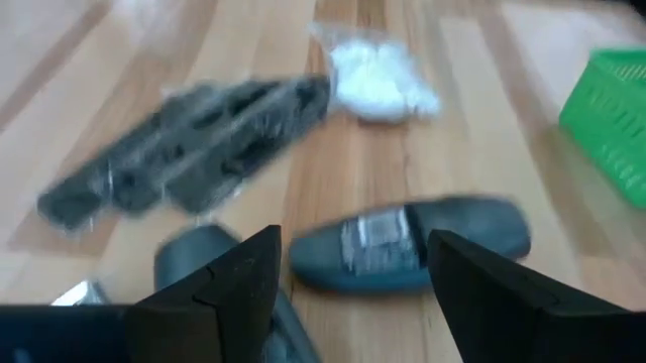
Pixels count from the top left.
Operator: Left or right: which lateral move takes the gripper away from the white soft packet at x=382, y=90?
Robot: left
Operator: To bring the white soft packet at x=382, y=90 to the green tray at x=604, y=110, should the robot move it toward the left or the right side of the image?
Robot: right
